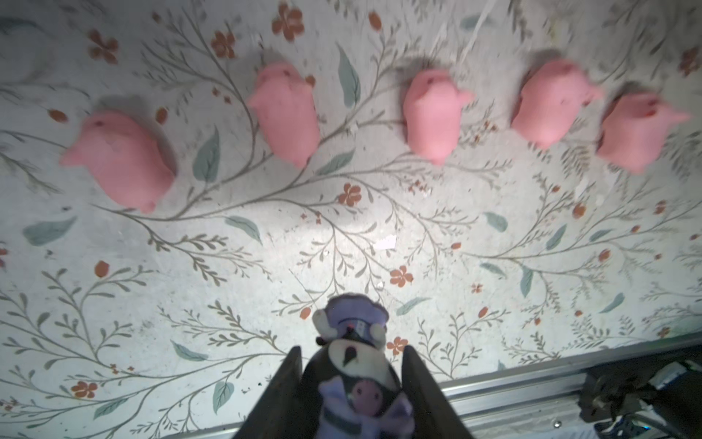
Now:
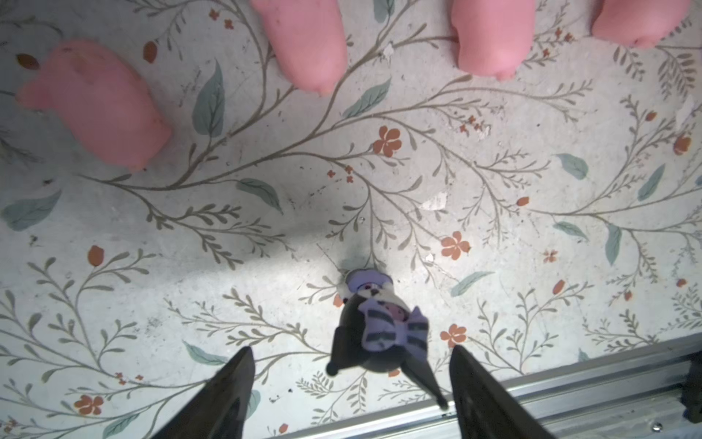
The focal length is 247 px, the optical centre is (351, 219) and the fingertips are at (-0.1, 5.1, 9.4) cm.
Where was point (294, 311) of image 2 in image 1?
[266, 321]
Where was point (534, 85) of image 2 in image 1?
[467, 160]
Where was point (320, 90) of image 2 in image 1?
[297, 163]
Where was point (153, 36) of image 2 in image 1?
[165, 104]
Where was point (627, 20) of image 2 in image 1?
[531, 128]
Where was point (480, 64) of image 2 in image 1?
[420, 150]
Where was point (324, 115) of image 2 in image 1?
[300, 172]
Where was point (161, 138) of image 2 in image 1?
[167, 186]
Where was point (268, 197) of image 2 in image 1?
[250, 231]
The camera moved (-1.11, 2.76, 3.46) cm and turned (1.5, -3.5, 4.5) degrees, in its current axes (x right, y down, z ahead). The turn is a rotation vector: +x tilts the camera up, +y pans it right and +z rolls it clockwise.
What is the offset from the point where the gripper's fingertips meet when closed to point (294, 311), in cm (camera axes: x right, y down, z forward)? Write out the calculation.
Same point in image 1: (266, 321)
Lens distortion: small, but non-square pixels can throw off triangulation
Estimated depth: about 15.3 cm
Right of the camera: about -3.6 cm
Down from the camera: about 5.4 cm
From the fingertips = (right, down, depth) - fingertips = (-3.6, 5.4, 15.3) - (-0.1, 5.1, 9.4) = (-3.5, 0.3, 5.9) cm
Is that point where the fingertips would close? no
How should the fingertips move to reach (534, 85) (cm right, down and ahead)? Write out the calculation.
Same point in image 1: (467, 160)
Lens distortion: small
Without the rotation = (467, 160) rotated by (-1.5, 3.5, -4.5) degrees = (480, 155)
Shift in y = 155 - 85 = 70 px
Pixels from centre = 155 - 219 = -64 px
Depth = (focal length * move down - pixels from centre * move ahead) / shift = (247 * 2.76 - (-64) * 3.46) / 70 = (681.72 - (-221.44)) / 70 = 903.16 / 70 = 12.9 cm
Right of the camera: about 9.6 cm
Down from the camera: about -6.6 cm
From the fingertips = (right, down, depth) - fingertips = (9.6, -6.6, 12.9) - (-0.1, 5.1, 9.4) = (9.7, -11.7, 3.5) cm
Is that point where the fingertips would close? no
